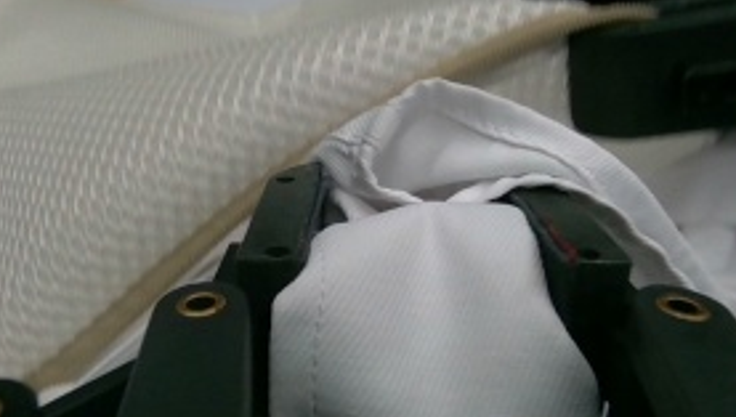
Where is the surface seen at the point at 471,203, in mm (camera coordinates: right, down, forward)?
(16, -1, 91)

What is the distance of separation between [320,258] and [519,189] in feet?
0.123

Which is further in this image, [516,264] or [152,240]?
[152,240]

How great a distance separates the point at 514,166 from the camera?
0.098 meters

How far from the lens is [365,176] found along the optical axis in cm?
9.7

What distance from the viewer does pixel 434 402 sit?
68 mm

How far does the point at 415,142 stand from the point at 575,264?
0.037m

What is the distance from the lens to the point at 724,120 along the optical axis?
0.122m

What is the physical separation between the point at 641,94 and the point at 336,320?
0.069 m

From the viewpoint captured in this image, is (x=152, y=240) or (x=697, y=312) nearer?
(x=697, y=312)

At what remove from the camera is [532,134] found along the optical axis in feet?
0.322

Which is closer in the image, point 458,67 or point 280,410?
point 280,410

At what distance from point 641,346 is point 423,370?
24 mm

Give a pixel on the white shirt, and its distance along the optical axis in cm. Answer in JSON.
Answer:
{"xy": [426, 359], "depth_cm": 7.1}

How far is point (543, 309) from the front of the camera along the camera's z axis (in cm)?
7.6

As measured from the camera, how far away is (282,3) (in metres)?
0.409

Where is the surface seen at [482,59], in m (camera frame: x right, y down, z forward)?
(0.020, -0.026, 0.099)

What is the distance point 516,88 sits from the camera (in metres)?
0.107
